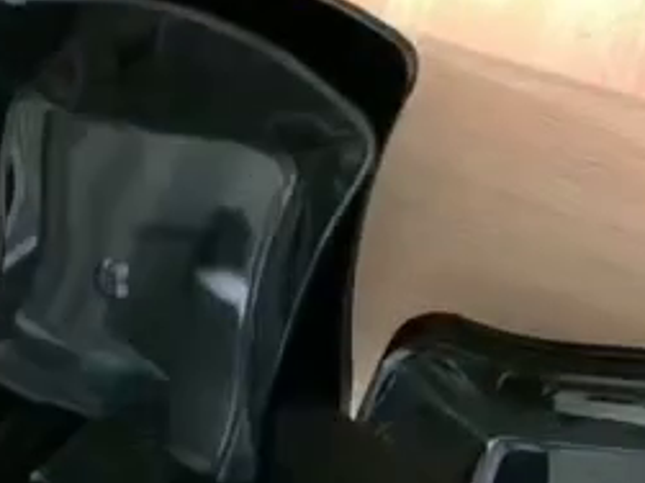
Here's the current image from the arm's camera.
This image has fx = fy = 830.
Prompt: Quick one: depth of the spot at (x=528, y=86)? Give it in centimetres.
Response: 13.7 centimetres

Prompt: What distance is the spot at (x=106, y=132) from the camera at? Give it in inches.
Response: 4.4 inches

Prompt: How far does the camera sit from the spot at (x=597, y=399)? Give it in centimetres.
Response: 11.5 centimetres

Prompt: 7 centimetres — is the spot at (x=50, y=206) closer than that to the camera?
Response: no

